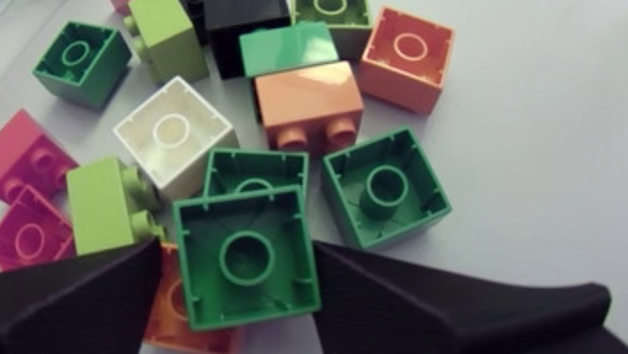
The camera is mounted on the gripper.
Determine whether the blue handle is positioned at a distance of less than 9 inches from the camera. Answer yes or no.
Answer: no blue handle in view
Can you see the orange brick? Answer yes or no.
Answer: yes
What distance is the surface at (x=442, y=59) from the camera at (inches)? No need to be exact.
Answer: 6 inches
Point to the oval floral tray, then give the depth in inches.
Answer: can't see any oval floral tray
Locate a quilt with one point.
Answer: not in this picture
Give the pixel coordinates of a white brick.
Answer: (x=178, y=134)
